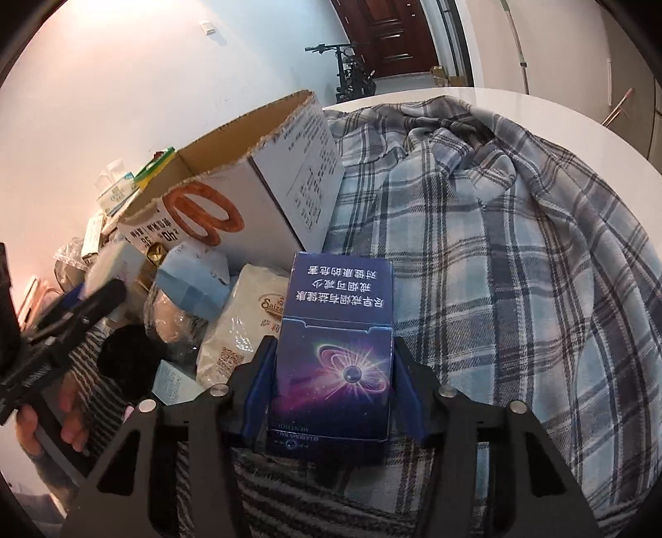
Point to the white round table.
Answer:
(559, 120)

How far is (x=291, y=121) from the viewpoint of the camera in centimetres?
13.5

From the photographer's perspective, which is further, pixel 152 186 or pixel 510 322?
pixel 152 186

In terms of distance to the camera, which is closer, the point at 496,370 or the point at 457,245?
the point at 496,370

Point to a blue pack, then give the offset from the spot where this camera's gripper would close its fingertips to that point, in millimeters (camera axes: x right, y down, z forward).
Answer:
(195,286), offset (-70, -32, -12)

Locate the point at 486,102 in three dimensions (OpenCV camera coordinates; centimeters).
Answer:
(24.4, -27.2, 27.0)

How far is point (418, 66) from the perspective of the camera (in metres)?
2.561

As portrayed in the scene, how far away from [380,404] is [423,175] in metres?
0.146

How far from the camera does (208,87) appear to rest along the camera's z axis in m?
0.866

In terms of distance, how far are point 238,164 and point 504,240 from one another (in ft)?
0.522

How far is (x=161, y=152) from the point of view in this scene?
0.445m

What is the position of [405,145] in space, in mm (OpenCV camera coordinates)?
(80, -138, 235)

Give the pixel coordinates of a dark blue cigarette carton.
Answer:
(335, 352)

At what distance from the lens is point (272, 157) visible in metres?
0.123

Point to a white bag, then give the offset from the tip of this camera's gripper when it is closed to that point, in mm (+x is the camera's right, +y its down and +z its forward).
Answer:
(248, 323), offset (-43, -12, -2)

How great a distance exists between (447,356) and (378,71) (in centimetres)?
407.7

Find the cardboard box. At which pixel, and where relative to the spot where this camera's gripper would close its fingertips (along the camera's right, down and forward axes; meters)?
[248, 199], offset (-0.045, -0.079, 0.000)

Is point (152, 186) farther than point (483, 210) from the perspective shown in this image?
Yes

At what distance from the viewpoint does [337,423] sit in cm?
9.1

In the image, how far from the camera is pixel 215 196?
13.4cm

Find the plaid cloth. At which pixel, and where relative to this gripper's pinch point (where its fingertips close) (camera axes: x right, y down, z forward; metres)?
[497,248], offset (0.100, -0.053, 0.000)

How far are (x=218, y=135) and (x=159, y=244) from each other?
0.454 feet

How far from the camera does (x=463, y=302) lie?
122 millimetres
